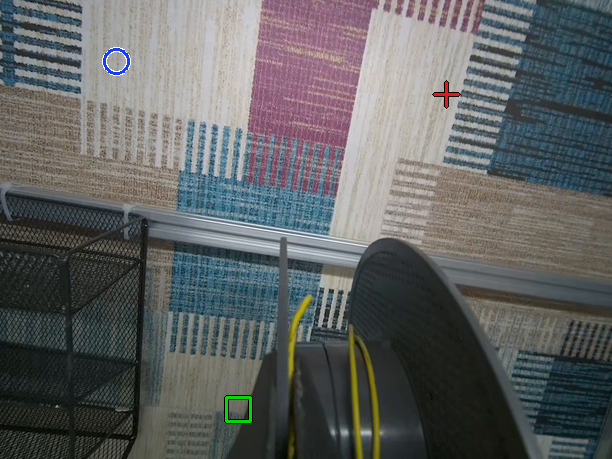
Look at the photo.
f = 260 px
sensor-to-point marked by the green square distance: 403 mm
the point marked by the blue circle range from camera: 285 mm
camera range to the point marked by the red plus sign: 353 mm
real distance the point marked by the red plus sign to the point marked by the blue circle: 418 mm
